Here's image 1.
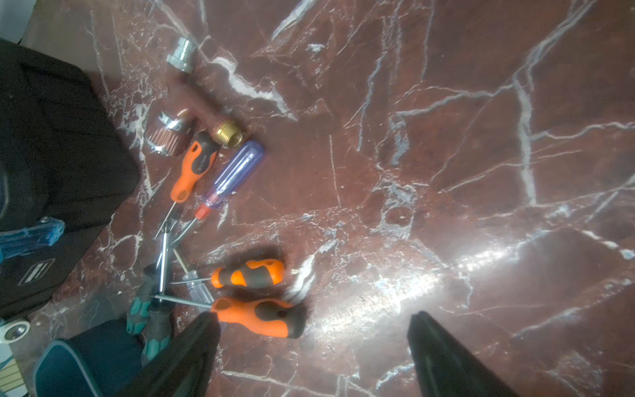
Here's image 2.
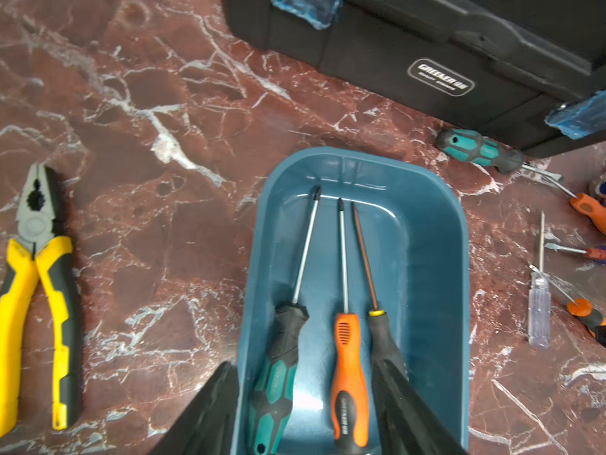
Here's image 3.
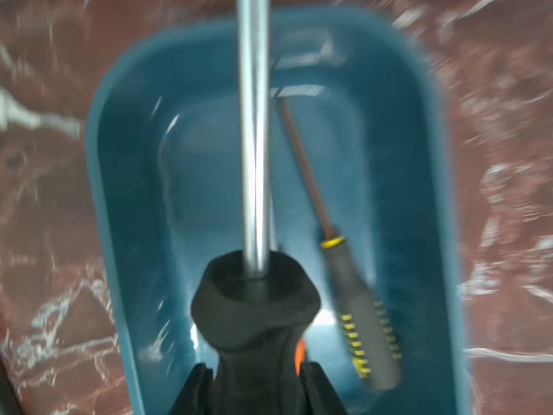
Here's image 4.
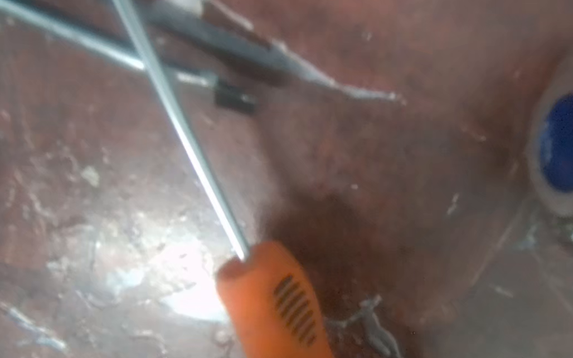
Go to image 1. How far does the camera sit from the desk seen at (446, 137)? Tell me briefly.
Roughly 0.167m.
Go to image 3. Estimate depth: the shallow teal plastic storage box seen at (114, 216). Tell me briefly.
It's about 0.136m away.
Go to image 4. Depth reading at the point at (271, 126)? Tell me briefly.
It's about 0.086m away.
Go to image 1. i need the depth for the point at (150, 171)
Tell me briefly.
0.284m from the camera.
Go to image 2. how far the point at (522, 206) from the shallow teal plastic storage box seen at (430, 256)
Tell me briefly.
About 0.166m apart.
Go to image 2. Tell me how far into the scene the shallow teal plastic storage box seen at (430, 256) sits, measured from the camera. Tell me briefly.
The camera is 0.230m from the shallow teal plastic storage box seen at (430, 256).
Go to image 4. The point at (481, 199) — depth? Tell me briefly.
Estimated at 0.081m.
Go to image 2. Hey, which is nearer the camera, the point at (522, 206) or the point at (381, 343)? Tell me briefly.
The point at (381, 343), by the look of it.
